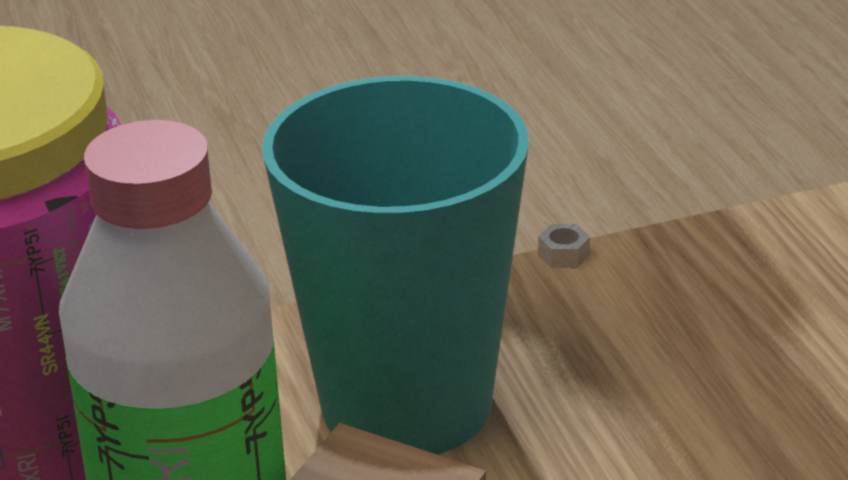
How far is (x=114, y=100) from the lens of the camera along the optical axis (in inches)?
84.72

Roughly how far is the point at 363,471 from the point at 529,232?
1.399 m

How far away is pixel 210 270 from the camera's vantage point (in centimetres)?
46.5

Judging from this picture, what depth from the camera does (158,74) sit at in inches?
86.65

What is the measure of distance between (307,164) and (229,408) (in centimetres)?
12.2

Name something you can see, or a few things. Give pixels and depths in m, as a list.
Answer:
- nut [564, 245]: 0.665 m

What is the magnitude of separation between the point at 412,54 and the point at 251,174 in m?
0.313

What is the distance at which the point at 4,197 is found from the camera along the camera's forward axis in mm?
498

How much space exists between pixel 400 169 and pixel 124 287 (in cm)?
15.4

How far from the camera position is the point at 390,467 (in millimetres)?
511

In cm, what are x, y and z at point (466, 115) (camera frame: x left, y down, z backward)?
(-1.3, -3.8, -57.9)

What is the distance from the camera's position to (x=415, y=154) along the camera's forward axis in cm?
59.3

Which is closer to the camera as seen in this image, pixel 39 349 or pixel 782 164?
pixel 39 349

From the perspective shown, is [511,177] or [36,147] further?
[511,177]

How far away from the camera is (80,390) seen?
0.480m

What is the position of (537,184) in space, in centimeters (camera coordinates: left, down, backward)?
(-11.9, -5.8, -197.7)

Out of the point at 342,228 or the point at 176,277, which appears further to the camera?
the point at 342,228

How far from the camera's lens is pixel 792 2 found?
2.311 meters
